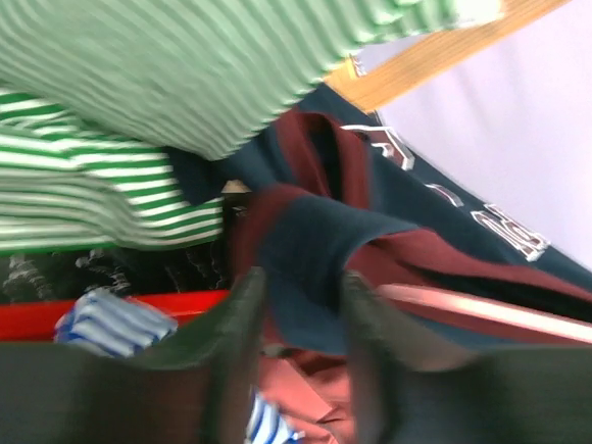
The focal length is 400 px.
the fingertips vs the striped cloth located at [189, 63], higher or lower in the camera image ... Lower.
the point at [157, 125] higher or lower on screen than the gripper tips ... Higher.
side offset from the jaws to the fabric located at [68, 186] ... 14.9 centimetres left.
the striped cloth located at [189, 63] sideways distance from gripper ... 5.3 centimetres left.
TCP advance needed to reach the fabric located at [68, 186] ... 9.6 centimetres.
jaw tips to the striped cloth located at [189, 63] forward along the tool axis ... 8.9 centimetres.
